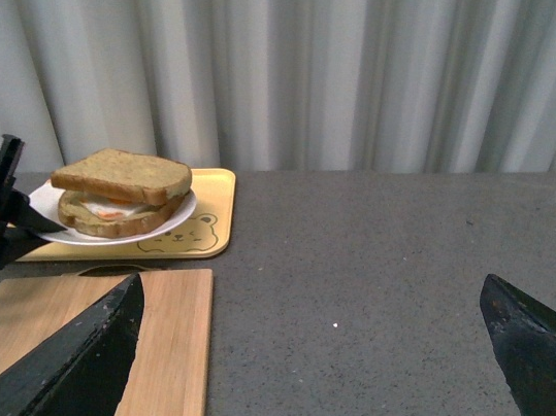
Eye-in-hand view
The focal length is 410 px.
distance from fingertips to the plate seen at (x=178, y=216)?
404 millimetres
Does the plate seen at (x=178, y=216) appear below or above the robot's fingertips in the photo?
above
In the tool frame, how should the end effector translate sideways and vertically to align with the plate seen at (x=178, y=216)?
117 millimetres left, 199 millimetres down
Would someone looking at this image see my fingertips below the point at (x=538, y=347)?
no
